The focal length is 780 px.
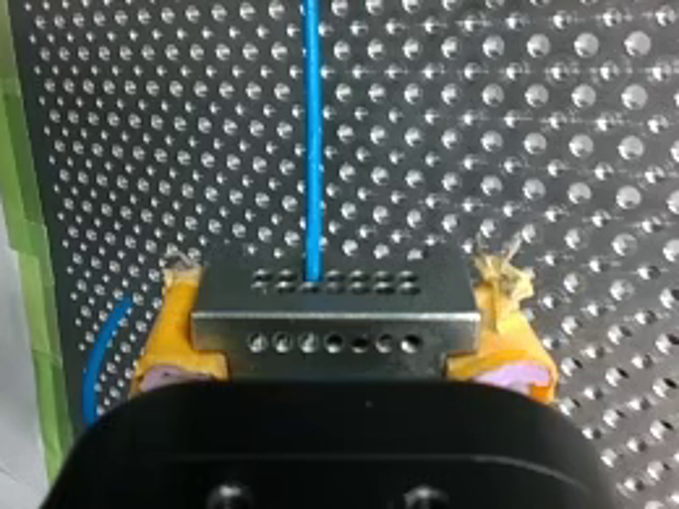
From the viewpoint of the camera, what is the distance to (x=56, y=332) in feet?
2.007

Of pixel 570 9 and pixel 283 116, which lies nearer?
pixel 570 9

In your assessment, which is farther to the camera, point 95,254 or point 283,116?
point 95,254

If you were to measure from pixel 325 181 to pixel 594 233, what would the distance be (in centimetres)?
14.4

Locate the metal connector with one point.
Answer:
[332,301]

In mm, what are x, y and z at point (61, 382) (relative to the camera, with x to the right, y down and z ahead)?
(-223, 103, 627)

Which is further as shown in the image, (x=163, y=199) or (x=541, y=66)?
(x=163, y=199)

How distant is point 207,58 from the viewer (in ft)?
1.440

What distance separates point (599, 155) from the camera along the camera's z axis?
0.328 metres

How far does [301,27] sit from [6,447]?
20.38 inches

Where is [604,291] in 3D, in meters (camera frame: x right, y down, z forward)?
(0.116, 0.016, 0.343)

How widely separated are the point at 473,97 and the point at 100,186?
28.4 centimetres

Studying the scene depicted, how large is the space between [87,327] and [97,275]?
50 mm

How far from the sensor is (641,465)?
35.5cm

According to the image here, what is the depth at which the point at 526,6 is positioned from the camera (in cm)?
32.8

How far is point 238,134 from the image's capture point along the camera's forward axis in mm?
442

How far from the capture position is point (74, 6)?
49.2 cm

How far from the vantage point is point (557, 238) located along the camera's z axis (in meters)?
0.348
